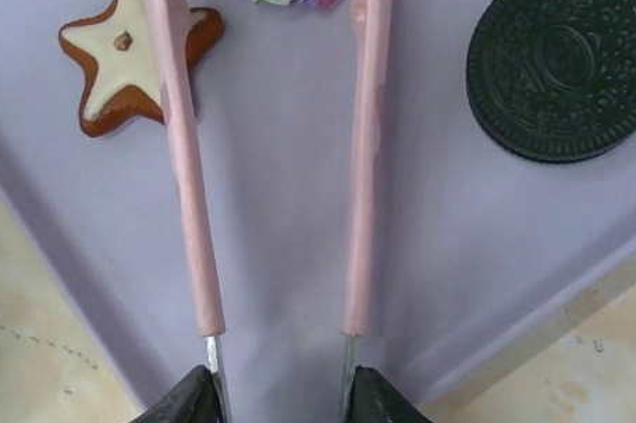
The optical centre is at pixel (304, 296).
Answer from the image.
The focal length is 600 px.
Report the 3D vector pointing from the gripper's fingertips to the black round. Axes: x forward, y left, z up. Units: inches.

[-0.3, -2.6, 3.0]

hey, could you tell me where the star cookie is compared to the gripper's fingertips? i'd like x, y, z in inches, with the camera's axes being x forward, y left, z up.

[0.8, 1.7, 3.5]

